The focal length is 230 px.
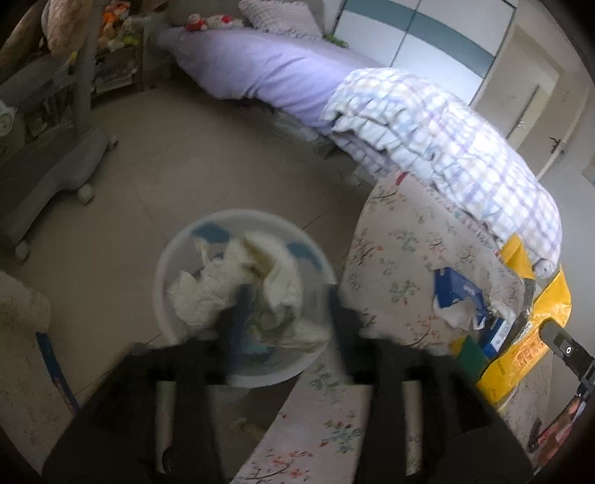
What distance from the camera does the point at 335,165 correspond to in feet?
3.003

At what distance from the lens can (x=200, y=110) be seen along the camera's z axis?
943 mm

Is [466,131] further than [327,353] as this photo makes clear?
Yes

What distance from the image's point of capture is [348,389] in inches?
6.55

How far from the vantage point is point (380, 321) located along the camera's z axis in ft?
0.700

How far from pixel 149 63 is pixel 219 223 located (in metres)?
1.460

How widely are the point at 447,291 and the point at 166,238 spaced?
610 mm

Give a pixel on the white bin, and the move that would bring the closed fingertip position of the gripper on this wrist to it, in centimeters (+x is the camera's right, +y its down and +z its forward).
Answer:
[163, 268], offset (-11.8, -0.2, 6.3)

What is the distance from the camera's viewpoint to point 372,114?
403mm

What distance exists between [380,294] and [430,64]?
2.437 meters

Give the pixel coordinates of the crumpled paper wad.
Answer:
(238, 279)

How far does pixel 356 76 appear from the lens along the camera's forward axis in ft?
1.493

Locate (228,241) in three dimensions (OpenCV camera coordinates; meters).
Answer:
(-0.077, 0.008, 0.287)

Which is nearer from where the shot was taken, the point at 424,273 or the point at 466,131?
the point at 424,273

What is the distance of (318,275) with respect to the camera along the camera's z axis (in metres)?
0.253

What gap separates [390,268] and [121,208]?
69.6 centimetres

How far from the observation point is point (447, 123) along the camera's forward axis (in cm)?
37.7

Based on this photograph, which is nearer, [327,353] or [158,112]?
[327,353]

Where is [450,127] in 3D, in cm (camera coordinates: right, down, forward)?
(36.0, -23.8, 37.3)
